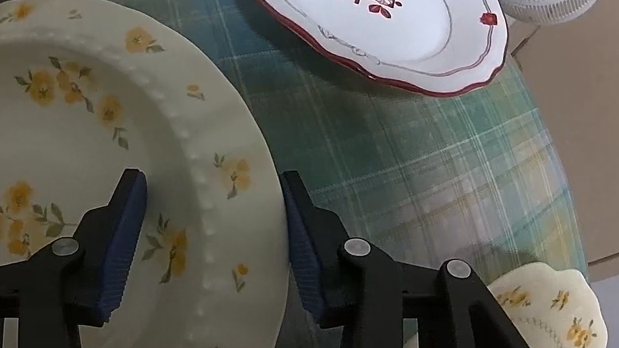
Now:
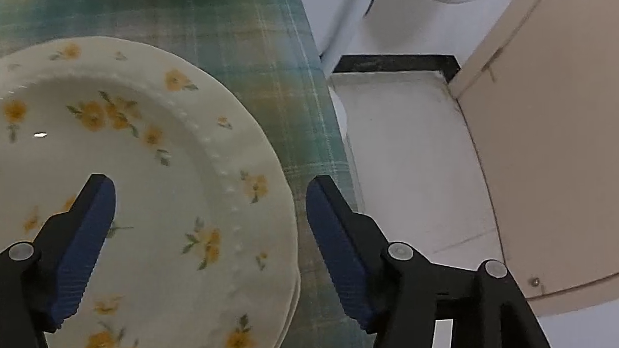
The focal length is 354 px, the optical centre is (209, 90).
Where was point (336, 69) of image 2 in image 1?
hidden
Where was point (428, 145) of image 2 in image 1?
hidden
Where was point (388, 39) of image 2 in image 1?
hidden
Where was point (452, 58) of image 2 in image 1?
hidden
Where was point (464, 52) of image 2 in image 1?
hidden
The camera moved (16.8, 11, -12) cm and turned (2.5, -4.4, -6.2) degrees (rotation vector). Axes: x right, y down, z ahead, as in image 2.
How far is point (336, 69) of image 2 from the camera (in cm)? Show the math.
Same point in image 1: hidden, so can't triangulate
Estimated depth ~ 110.1 cm
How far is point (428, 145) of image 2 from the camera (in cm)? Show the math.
Same point in image 1: hidden, so can't triangulate
Estimated depth ~ 98.1 cm
